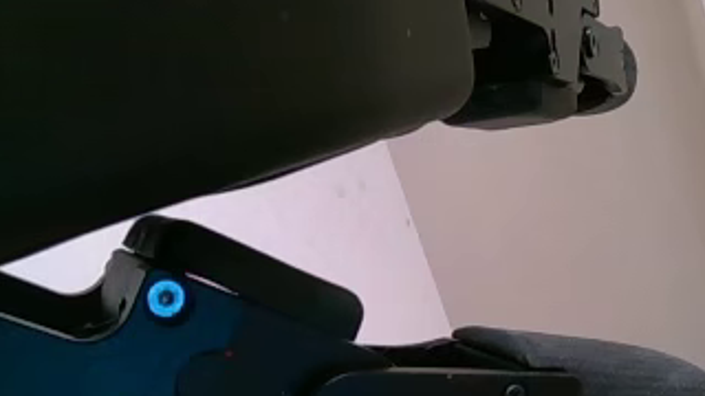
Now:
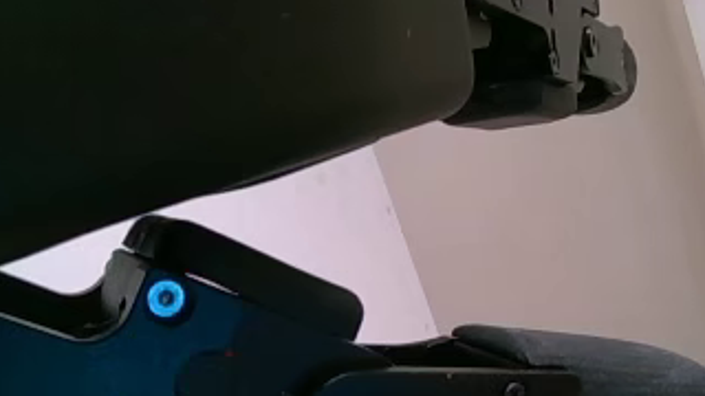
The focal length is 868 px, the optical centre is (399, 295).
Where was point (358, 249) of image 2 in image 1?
[375, 261]
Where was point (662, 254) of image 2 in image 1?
[682, 266]
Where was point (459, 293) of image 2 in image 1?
[477, 305]
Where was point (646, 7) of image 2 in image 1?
[667, 17]
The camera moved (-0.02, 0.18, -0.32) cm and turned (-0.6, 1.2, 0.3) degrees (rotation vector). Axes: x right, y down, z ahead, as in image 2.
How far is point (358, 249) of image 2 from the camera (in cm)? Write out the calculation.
In image 1: (375, 261)
Lens distortion: small
Corrected for the turn = (375, 261) rotated by (0.6, -1.2, -0.3) degrees = (357, 252)
Disparity in y = 252 - 249 = 3 px, too small to triangulate
Estimated depth ≈ 46.4 cm
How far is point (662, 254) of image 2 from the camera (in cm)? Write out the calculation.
In image 1: (682, 266)
Lens distortion: small
Corrected for the turn = (682, 266) rotated by (0.6, -1.2, -0.3) degrees = (662, 256)
Disparity in y = 256 - 254 = 2 px, too small to triangulate
Estimated depth ≈ 49.9 cm
